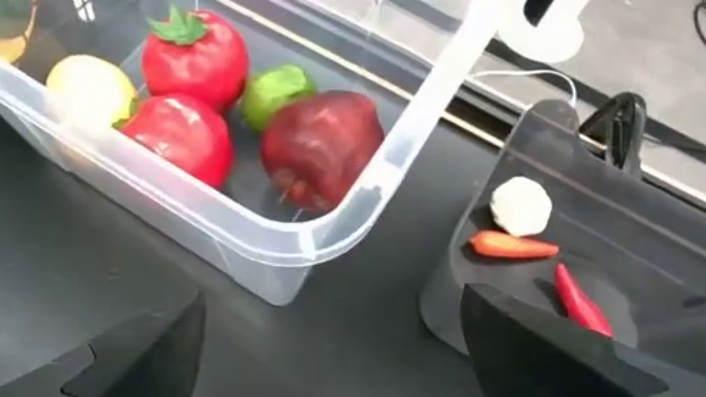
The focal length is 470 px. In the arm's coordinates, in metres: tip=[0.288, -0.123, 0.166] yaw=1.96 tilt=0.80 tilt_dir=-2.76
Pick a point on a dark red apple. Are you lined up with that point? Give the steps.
Dark red apple: pixel (322, 143)
Where the gripper would land if it went straight down: (315, 392)
Offset right in the picture ≈ 0.002 m
Offset up in the picture ≈ 0.127 m
Picture right, in the arm's axes = (cos(yaw), sin(yaw)) = (cos(1.96), sin(1.96)) = (-0.379, 0.925)
Picture up, in the arm's axes = (-sin(yaw), cos(yaw)) = (-0.925, -0.379)
Move = offset right × picture right + offset up × picture up = 0.002 × (-0.379, 0.925) + 0.127 × (-0.925, -0.379) = (-0.118, -0.046) m
Target = tip + move = (0.288, -0.123) + (-0.118, -0.046) = (0.170, -0.169) m
Distance to move = √((-0.118)² + (-0.046)²) = 0.127 m
Lined up (within 0.02 m)? 0.127 ≥ 0.02, so no
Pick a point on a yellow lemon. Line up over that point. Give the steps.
Yellow lemon: pixel (91, 89)
Where the gripper would land if it went straight down: (315, 392)
Offset right in the picture ≈ -0.135 m
Offset up in the picture ≈ 0.163 m
Picture right, in the arm's axes = (cos(yaw), sin(yaw)) = (cos(1.96), sin(1.96)) = (-0.379, 0.925)
Picture up, in the arm's axes = (-sin(yaw), cos(yaw)) = (-0.925, -0.379)
Move = offset right × picture right + offset up × picture up = -0.135 × (-0.379, 0.925) + 0.163 × (-0.925, -0.379) = (-0.100, -0.187) m
Target = tip + move = (0.288, -0.123) + (-0.100, -0.187) = (0.188, -0.310) m
Distance to move = √((-0.100)² + (-0.187)²) = 0.212 m
Lined up to begin with (within 0.02 m)? 0.212 ≥ 0.02, so no
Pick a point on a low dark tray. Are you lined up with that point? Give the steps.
Low dark tray: pixel (649, 219)
Where the gripper would land if it went straight down: (315, 392)
Offset right in the picture ≈ 0.210 m
Offset up in the picture ≈ 0.102 m
Picture right, in the arm's axes = (cos(yaw), sin(yaw)) = (cos(1.96), sin(1.96)) = (-0.379, 0.925)
Picture up, in the arm's axes = (-sin(yaw), cos(yaw)) = (-0.925, -0.379)
Move = offset right × picture right + offset up × picture up = 0.210 × (-0.379, 0.925) + 0.102 × (-0.925, -0.379) = (-0.174, 0.156) m
Target = tip + move = (0.288, -0.123) + (-0.174, 0.156) = (0.114, 0.033) m
Distance to move = √((-0.174)² + 0.156²) = 0.234 m
Lined up (within 0.02 m)? 0.234 ≥ 0.02, so no
